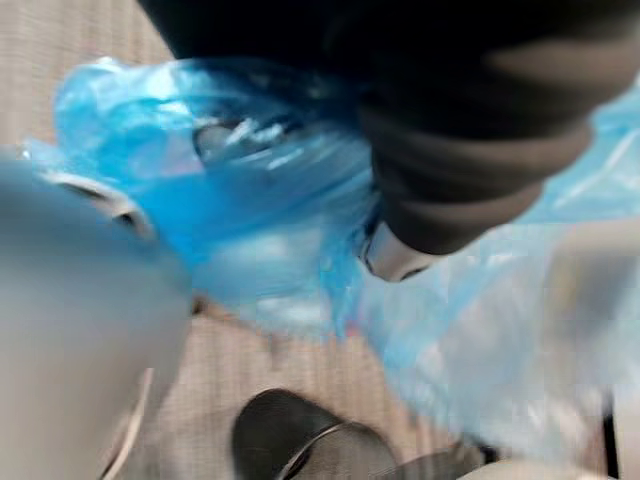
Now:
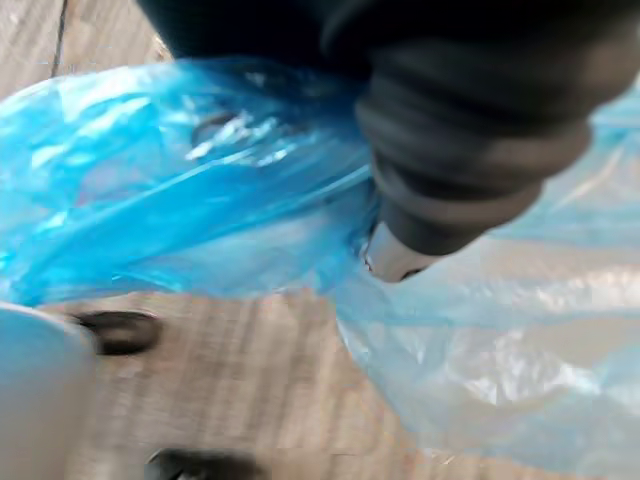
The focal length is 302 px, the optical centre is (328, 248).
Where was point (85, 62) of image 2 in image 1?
out of view
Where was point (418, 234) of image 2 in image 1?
on the gripper
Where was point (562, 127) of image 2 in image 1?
on the gripper
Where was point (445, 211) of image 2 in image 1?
on the gripper
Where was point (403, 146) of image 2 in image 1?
on the gripper
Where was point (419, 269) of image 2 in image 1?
on the gripper
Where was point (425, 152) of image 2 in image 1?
on the gripper
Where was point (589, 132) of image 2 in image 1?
on the gripper
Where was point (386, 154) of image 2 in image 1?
on the gripper
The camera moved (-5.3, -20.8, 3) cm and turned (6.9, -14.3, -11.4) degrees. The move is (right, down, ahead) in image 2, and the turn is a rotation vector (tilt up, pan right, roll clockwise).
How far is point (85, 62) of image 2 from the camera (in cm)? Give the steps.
Match in image 1: out of view, so can't triangulate
Estimated depth ≈ 54.9 cm
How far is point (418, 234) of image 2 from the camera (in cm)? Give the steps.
Match in image 1: it moves with the camera, so can't triangulate
Estimated depth ≈ 8.3 cm
